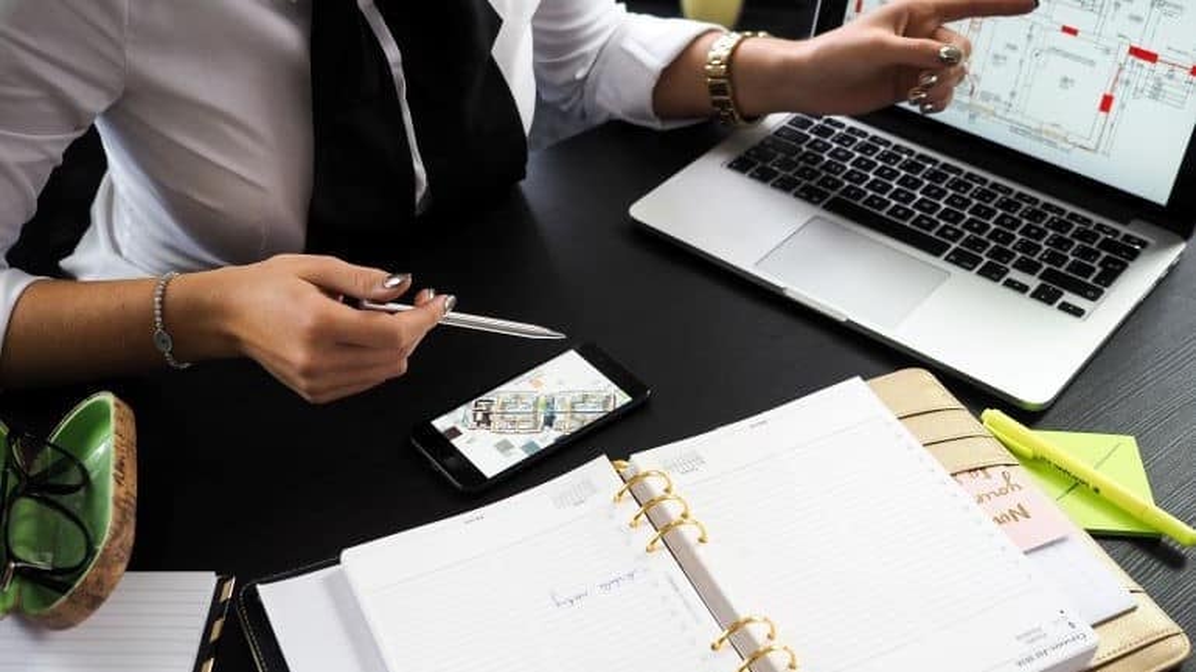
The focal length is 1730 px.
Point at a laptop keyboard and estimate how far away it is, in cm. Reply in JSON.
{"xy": [945, 211], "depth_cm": 110.6}
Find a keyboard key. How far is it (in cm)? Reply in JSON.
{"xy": [887, 227], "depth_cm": 110.1}
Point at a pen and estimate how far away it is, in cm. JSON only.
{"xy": [474, 322], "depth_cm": 100.2}
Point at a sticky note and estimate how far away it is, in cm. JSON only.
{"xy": [1106, 463], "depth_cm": 95.2}
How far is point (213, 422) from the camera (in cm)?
99.5
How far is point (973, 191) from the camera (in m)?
1.115
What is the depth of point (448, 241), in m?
1.117
